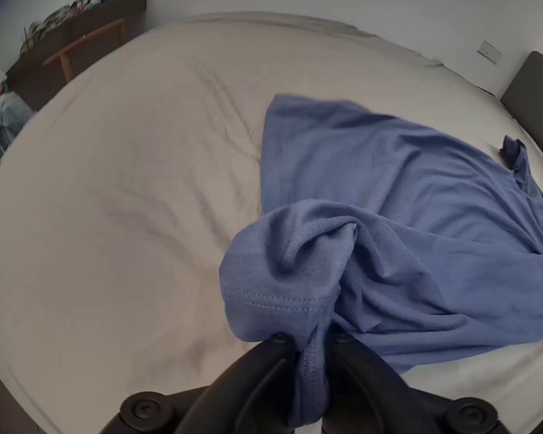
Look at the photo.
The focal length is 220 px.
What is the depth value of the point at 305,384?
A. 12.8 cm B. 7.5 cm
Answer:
B
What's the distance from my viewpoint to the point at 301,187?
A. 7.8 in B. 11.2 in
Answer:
A
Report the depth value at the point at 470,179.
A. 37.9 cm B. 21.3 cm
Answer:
B
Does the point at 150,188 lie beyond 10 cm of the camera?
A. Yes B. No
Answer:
A
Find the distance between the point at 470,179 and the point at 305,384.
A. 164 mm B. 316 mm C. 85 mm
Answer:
B
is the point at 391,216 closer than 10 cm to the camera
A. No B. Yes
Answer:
A
